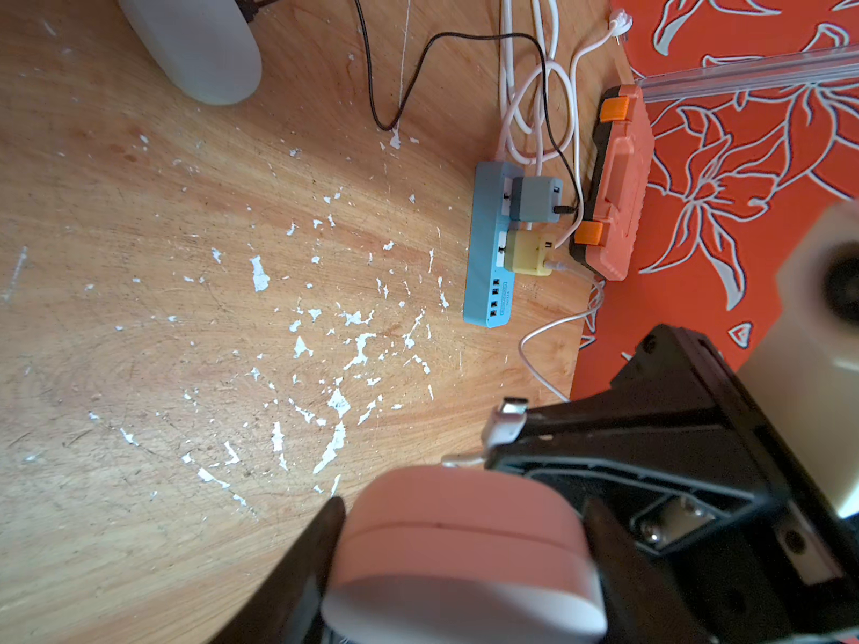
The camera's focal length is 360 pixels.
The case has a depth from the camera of 6.6 cm.
